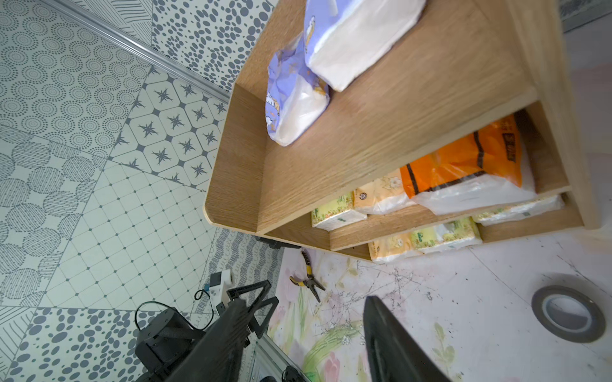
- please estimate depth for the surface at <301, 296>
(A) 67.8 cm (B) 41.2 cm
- A
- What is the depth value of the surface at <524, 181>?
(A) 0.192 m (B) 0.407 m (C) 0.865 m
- A
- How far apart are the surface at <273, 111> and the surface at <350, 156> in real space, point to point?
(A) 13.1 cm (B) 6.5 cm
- A
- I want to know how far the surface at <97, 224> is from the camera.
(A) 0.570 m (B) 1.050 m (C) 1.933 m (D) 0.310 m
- A
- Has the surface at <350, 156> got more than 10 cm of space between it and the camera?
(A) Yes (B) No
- A
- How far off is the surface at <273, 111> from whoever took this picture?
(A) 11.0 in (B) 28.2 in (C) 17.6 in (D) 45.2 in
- A
